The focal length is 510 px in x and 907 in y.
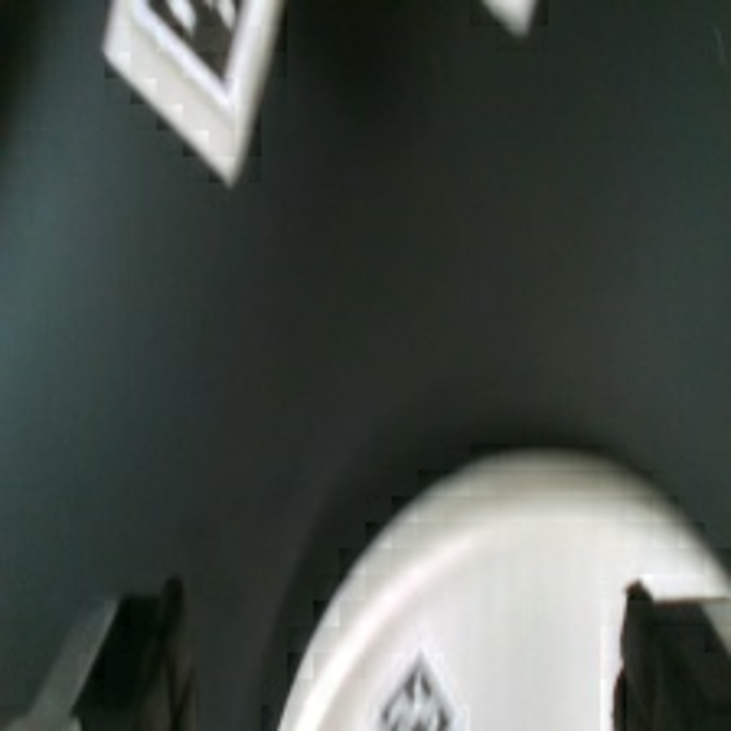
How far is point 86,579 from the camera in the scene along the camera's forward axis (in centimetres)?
18.2

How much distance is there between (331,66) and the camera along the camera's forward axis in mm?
155

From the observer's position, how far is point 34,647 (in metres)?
0.187

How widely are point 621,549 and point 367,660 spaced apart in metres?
0.092

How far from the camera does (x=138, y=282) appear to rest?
6.49 inches

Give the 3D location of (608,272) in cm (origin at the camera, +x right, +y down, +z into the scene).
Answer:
(7.6, -1.6, 16.6)

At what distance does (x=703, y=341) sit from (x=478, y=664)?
0.323 ft

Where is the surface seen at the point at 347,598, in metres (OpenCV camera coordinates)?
(-0.008, 0.045, 0.174)

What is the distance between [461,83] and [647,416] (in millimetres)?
89

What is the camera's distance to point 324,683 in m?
0.169

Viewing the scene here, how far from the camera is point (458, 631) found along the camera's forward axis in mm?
188

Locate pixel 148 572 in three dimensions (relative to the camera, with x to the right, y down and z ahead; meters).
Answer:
(-0.078, 0.042, 0.182)

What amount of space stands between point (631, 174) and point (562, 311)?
31 mm

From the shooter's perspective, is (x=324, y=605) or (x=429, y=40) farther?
(x=324, y=605)

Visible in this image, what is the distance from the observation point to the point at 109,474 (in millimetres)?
176

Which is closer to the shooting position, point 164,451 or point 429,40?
point 429,40

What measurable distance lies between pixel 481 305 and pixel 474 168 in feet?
0.081

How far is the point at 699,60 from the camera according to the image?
15.5 cm

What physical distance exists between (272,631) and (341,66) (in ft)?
0.370

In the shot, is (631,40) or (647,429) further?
(647,429)

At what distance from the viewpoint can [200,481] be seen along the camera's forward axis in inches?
6.95
